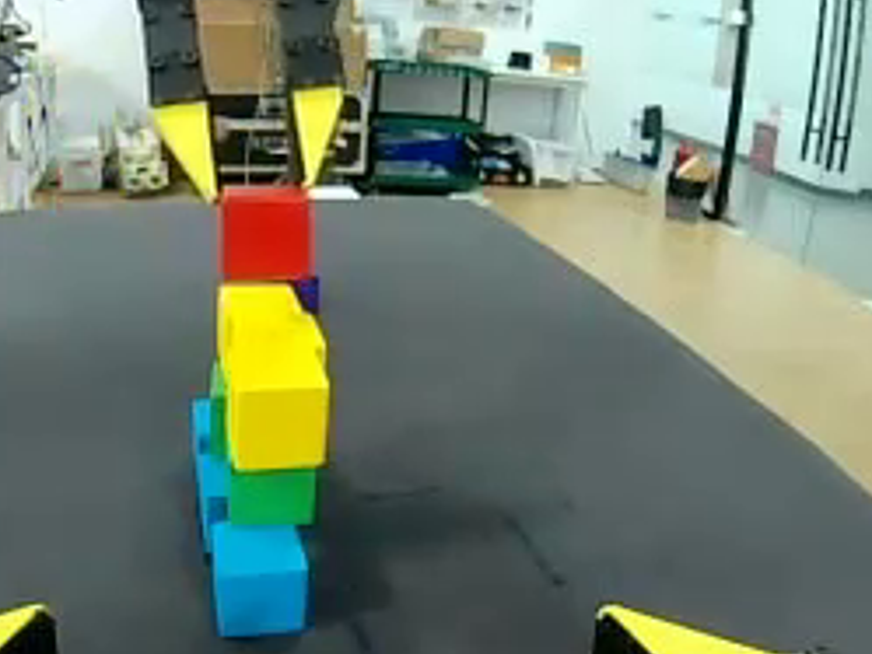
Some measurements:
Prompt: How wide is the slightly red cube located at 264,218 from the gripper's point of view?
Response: 3.1 centimeters

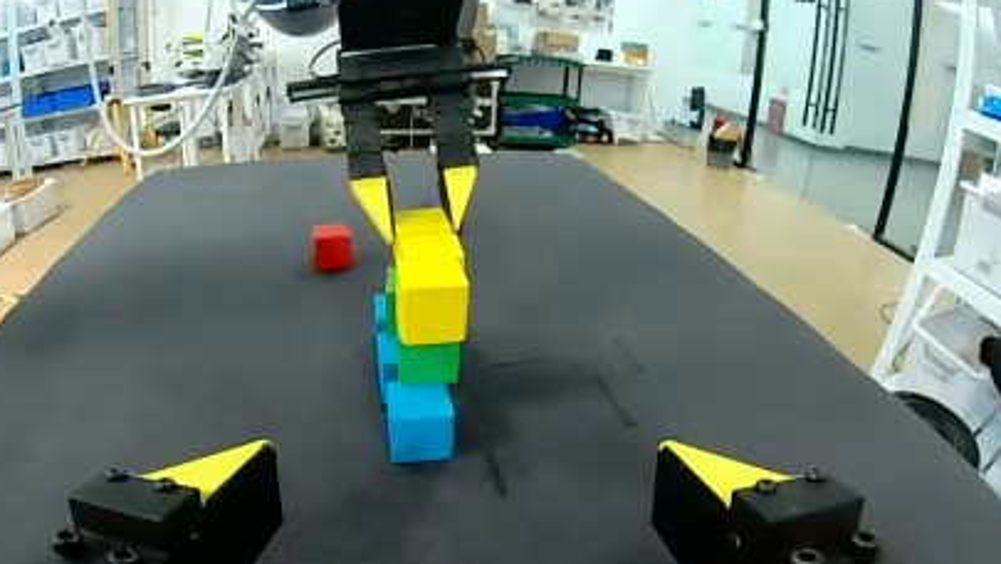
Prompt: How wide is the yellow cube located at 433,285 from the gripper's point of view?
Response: 3.1 centimeters

